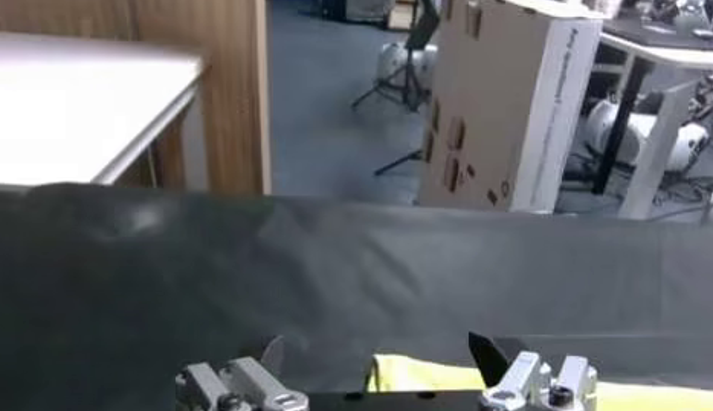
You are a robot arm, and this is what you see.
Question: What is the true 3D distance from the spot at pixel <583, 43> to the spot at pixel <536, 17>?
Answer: They're about 10.6 cm apart.

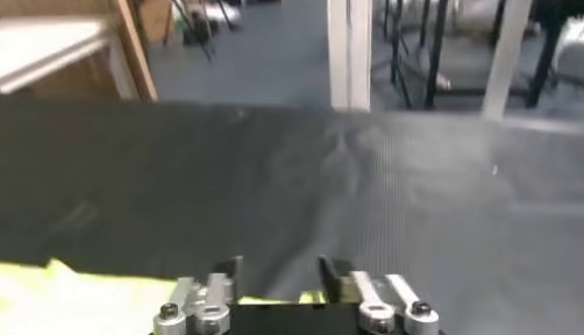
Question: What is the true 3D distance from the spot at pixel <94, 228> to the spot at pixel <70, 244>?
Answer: They're about 2.9 cm apart.

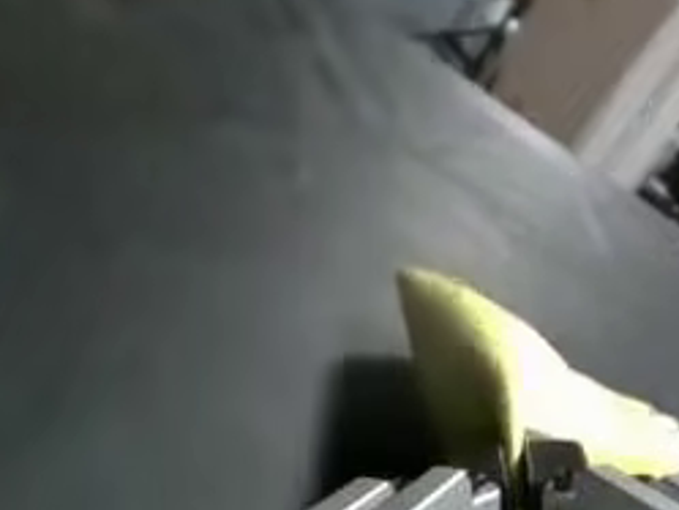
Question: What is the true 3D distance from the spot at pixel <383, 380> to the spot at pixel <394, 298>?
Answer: They're about 6.3 cm apart.

